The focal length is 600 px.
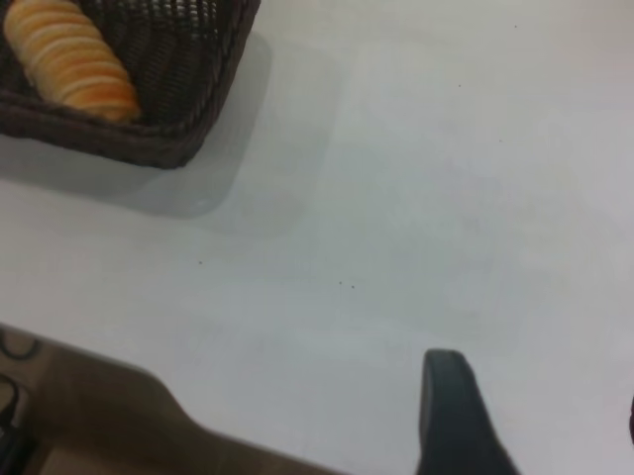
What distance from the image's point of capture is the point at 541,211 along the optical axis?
0.485 meters

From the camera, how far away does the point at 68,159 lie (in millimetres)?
475

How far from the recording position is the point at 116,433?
1.163 meters

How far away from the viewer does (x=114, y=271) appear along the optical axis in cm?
43.7

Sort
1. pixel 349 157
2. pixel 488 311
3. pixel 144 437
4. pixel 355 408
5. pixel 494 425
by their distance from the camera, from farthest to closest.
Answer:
pixel 144 437, pixel 349 157, pixel 488 311, pixel 355 408, pixel 494 425

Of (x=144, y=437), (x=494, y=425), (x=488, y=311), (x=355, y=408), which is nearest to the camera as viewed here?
(x=494, y=425)

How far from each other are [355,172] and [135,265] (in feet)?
0.611

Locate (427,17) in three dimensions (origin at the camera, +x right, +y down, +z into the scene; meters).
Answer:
(0.108, -0.212, 0.569)

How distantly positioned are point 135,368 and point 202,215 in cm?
12.4

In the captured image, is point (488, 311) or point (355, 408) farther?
point (488, 311)

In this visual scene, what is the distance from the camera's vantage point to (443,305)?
17.47 inches

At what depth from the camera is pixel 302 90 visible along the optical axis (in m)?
0.522

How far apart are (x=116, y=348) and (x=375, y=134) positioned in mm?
266

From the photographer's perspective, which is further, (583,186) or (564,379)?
(583,186)

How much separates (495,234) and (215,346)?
23.2cm

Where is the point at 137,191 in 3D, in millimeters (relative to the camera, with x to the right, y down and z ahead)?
(-135, -40, 467)

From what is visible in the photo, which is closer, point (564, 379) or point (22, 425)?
point (564, 379)

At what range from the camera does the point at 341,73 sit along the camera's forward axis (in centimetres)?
53.3

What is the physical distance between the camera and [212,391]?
1.329ft

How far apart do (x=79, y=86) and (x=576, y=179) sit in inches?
15.40

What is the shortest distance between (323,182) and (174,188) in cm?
11.7

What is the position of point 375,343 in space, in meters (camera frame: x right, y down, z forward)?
(0.045, 0.072, 0.427)

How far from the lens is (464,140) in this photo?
1.677 ft
